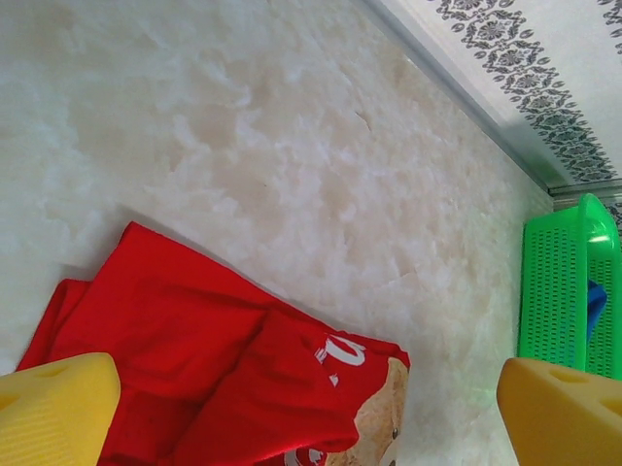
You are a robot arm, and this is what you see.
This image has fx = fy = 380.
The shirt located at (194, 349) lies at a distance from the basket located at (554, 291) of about 0.572 m.
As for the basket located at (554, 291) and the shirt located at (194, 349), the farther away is the basket.
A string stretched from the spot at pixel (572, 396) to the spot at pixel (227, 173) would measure 0.256 m.
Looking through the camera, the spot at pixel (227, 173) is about 0.289 m away.
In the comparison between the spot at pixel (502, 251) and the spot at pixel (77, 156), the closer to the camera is the spot at pixel (77, 156).
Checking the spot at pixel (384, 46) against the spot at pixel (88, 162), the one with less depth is the spot at pixel (88, 162).
